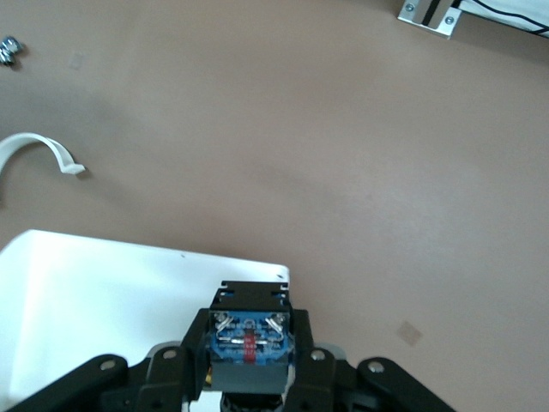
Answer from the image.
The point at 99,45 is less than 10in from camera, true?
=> No
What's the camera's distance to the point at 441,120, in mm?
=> Roughly 477mm.
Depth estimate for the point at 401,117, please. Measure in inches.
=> Approximately 19.1in.
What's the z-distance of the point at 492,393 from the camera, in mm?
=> Somewhere near 443mm.
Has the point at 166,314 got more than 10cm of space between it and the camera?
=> Yes
